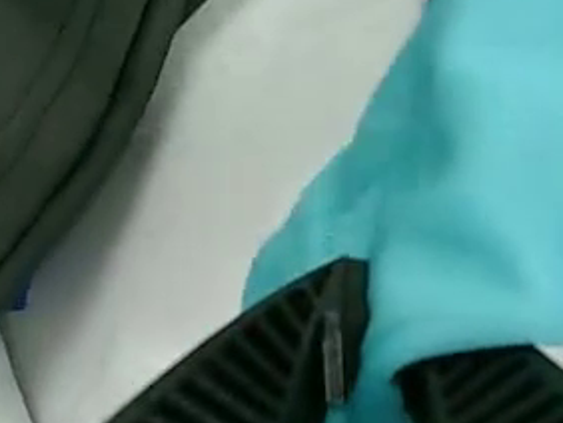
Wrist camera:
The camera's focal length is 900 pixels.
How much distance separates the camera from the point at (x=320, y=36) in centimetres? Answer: The point at (x=320, y=36) has a depth from the camera of 21.6 centimetres.
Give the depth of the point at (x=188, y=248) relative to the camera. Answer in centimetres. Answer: Along the camera's viewing axis, the point at (x=188, y=248) is 24.5 centimetres out.
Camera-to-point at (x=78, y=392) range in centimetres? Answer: The point at (x=78, y=392) appears at a camera distance of 27.1 centimetres.
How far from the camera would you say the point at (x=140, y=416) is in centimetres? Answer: The distance between the lens and the point at (x=140, y=416) is 10.0 centimetres.
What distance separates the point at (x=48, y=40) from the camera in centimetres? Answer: From where the picture was taken, the point at (x=48, y=40) is about 21.2 centimetres away.
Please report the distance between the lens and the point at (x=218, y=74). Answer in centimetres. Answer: The distance from the camera to the point at (x=218, y=74) is 23.1 centimetres.
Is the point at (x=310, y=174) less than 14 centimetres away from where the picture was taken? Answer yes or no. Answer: no
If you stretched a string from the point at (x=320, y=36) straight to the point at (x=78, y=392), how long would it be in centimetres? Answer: A straight line from the point at (x=320, y=36) to the point at (x=78, y=392) would be 12.6 centimetres long.
